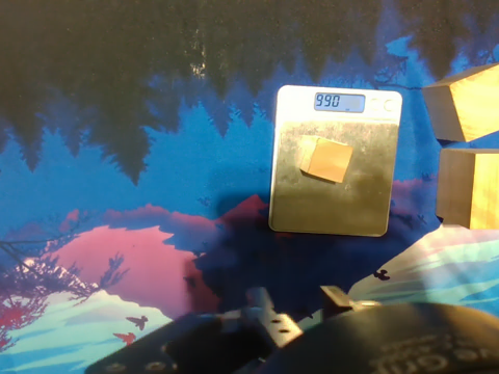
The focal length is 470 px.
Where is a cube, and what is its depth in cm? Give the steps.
Pixel: (325, 160)
Endpoints: (316, 178), (328, 139)
Size in the image = sqrt((328 - 316)^2 + (178 - 139)^2) = 41 px
Actual size ≈ 3.2 cm
Distance from the camera = focal length * actual size / size in the image = 470 * 3.2 / 41 = 36.7 cm
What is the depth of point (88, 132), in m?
0.412
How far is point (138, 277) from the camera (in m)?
0.432
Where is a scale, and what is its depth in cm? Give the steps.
Pixel: (333, 213)
Endpoints: (330, 232), (340, 88)
Size in the image = sqrt((340 - 330)^2 + (232 - 88)^2) = 144 px
Actual size ≈ 12.5 cm
Distance from the camera = focal length * actual size / size in the image = 470 * 12.5 / 144 = 40.8 cm
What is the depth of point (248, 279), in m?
0.434
